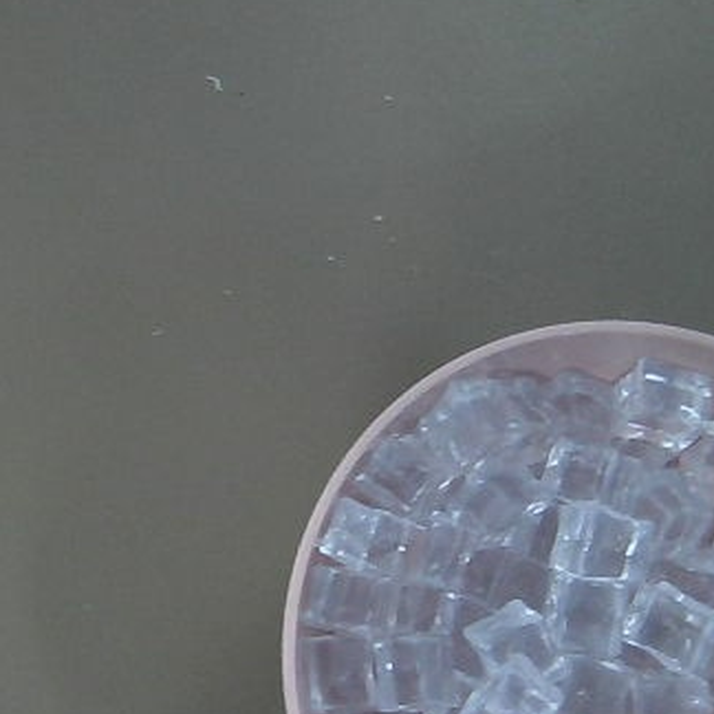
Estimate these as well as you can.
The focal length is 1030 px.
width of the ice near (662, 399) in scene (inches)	1.3
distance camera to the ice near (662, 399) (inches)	13.8
